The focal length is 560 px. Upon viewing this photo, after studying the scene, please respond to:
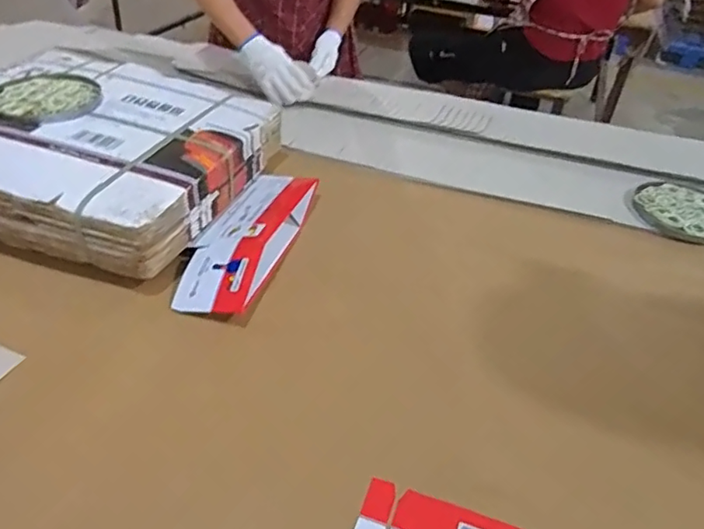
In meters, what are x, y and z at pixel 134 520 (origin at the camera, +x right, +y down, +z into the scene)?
(-0.208, 0.244, 0.533)

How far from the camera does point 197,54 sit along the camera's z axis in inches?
57.13

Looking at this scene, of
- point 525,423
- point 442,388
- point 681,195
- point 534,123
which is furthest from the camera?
point 534,123

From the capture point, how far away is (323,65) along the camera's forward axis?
1367 millimetres

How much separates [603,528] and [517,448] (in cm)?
12.6

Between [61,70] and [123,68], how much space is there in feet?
0.377

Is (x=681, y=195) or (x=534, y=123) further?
(x=534, y=123)

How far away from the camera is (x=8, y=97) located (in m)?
0.929

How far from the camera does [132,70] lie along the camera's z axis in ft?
3.527

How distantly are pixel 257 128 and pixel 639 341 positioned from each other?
2.196 feet

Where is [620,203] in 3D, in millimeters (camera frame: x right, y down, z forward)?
(488, -111, 1013)

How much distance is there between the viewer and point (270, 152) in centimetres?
105.9

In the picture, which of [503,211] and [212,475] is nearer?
[212,475]

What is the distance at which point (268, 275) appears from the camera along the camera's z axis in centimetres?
80.1

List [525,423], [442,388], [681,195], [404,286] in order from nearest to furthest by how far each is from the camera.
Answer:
[525,423] → [442,388] → [404,286] → [681,195]

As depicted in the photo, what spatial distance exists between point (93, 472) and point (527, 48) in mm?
1860

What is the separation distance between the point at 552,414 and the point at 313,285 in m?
0.380

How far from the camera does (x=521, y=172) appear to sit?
1077mm

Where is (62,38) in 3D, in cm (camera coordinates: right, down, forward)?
(-82.9, -64.6, 159.6)

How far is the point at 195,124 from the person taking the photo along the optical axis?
36.25 inches

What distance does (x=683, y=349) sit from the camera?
2.382ft

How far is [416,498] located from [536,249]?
448 millimetres

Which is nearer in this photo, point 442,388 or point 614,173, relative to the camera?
point 442,388
